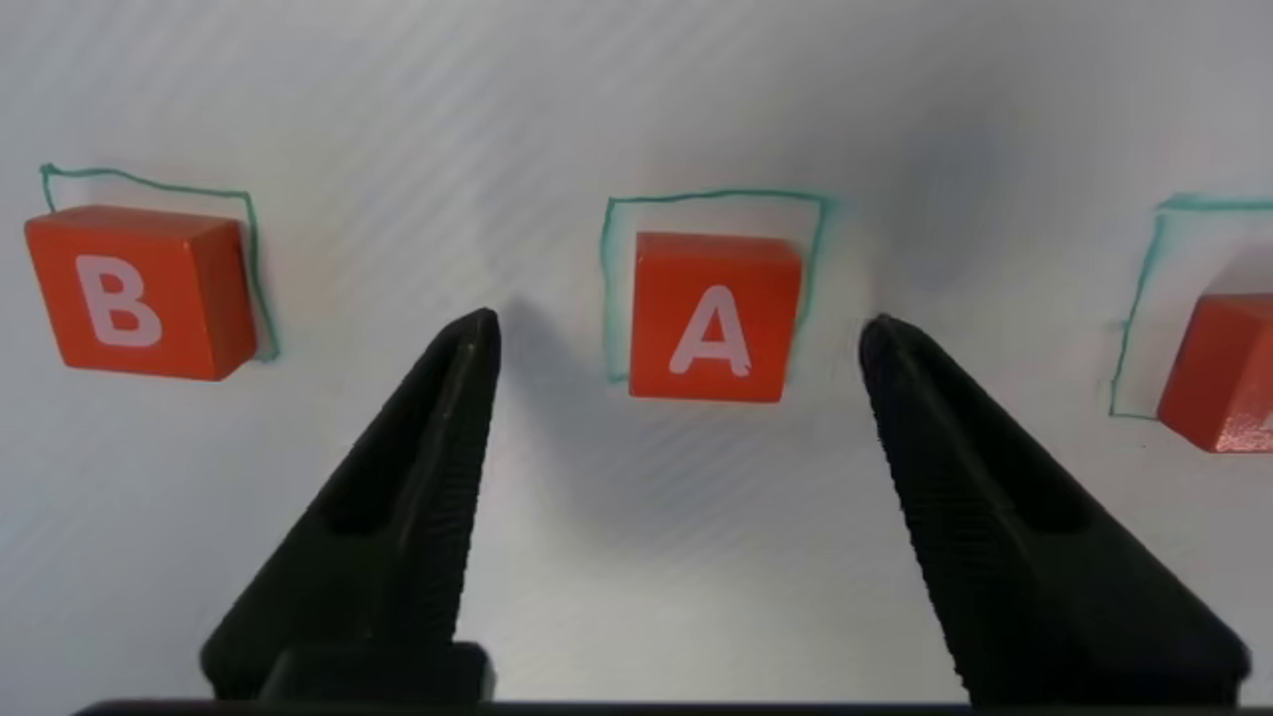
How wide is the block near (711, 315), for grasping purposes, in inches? ~1.2 in.
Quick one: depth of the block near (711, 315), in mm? ~118 mm.
